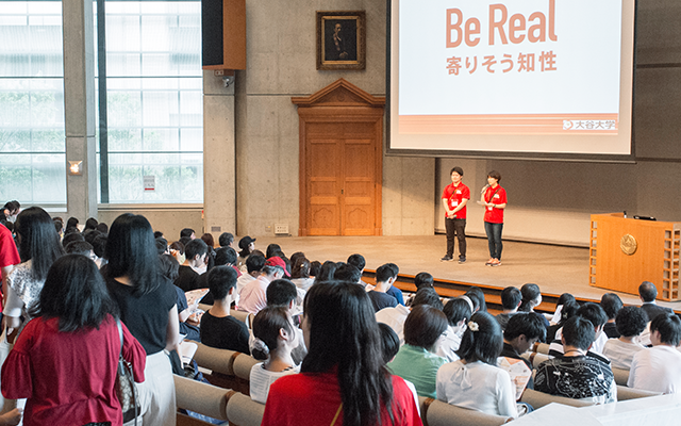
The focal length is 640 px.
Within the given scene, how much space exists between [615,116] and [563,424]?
6.62m

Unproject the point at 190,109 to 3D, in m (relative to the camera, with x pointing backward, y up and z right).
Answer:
(-12.59, 2.03, -2.92)

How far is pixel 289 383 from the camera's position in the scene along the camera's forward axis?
145cm

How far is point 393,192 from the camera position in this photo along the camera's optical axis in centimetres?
1151

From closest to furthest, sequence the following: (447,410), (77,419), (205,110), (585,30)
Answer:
(77,419)
(447,410)
(585,30)
(205,110)

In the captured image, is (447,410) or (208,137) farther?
(208,137)

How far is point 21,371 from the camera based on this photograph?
2016 millimetres

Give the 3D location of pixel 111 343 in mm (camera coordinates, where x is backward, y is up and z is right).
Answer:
(-2131, -431, -759)

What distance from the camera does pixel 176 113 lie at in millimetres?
12586

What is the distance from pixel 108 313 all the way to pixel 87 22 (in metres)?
11.0

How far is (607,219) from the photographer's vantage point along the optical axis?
24.0ft

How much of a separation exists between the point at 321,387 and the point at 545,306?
6.22 meters

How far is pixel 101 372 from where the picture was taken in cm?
212

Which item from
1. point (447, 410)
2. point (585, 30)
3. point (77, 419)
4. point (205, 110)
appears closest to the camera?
point (77, 419)

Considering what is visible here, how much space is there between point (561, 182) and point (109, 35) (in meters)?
8.79

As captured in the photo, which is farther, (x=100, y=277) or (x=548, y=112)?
(x=548, y=112)

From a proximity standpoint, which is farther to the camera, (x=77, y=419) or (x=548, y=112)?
(x=548, y=112)

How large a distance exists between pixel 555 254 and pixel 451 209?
84.4 inches

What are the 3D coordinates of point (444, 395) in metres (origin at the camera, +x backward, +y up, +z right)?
(-2.84, -0.80, 0.46)

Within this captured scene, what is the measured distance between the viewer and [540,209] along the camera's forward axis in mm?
10781

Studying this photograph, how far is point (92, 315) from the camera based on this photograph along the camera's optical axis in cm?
207

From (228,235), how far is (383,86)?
5.17 metres

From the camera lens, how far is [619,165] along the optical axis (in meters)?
9.96
